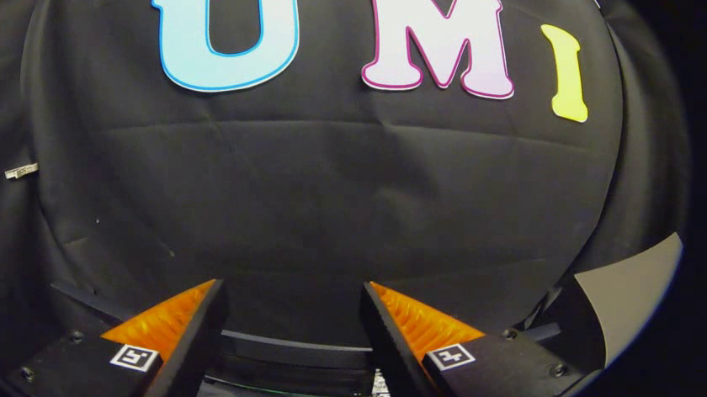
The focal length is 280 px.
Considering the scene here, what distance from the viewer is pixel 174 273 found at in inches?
23.09

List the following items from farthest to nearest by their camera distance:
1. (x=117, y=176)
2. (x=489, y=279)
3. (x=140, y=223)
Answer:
(x=489, y=279) > (x=140, y=223) > (x=117, y=176)

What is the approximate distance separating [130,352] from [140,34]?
2.084 feet

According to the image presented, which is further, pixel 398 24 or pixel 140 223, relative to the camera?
pixel 140 223

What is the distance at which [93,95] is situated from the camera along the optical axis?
36.4 cm

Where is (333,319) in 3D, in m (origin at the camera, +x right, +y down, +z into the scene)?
(-0.038, 0.375, 0.683)

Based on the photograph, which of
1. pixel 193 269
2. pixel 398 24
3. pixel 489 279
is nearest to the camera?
pixel 398 24

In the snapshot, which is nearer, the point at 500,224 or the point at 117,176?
the point at 117,176

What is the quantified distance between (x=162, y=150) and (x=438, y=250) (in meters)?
0.654

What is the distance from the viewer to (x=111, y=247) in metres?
0.542

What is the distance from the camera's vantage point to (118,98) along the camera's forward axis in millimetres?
386

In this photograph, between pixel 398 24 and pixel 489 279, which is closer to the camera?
pixel 398 24

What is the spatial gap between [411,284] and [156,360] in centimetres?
65.6

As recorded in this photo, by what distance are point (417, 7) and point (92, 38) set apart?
73.1 cm

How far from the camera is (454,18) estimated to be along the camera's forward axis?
416 millimetres

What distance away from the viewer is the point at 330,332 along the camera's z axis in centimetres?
70.9

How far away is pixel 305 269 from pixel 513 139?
1.906 ft

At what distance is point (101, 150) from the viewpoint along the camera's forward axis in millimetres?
425

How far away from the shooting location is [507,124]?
1.701 feet

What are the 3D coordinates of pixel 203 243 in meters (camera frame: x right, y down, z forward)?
(-0.335, 0.123, 0.552)

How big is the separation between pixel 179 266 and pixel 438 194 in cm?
64.3

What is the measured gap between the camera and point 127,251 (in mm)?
548

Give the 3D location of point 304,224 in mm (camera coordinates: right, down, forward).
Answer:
(-99, 63, 555)
